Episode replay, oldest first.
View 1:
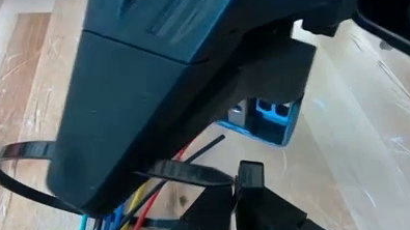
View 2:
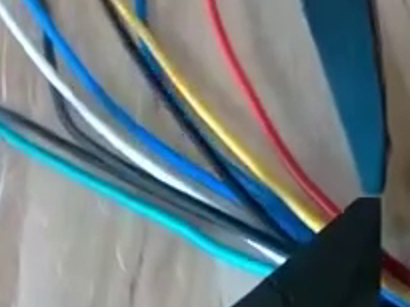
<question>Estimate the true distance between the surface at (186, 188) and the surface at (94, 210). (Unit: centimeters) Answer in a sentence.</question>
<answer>It's about 2.1 cm.</answer>
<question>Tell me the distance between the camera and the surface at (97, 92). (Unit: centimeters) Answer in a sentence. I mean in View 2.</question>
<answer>It's roughly 16.7 cm from the lens.</answer>
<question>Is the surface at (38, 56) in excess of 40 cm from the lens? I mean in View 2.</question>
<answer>nope</answer>
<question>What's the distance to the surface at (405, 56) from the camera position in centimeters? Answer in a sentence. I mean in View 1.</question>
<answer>The surface at (405, 56) sits about 28.3 cm away.</answer>
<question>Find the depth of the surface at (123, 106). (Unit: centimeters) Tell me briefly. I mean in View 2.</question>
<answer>Close to 16.2 cm.</answer>
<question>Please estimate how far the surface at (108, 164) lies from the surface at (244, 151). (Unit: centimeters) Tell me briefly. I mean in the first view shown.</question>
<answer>Best guess: 13.9 cm.</answer>
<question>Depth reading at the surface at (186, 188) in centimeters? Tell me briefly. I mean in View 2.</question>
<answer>Looks like 14.3 cm.</answer>
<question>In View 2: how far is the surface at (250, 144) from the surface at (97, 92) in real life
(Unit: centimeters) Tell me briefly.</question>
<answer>Best guess: 4.5 cm.</answer>
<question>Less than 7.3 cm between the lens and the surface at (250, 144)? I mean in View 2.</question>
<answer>nope</answer>
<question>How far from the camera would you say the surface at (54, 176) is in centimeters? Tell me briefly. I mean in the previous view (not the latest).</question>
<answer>Close to 6.9 cm.</answer>
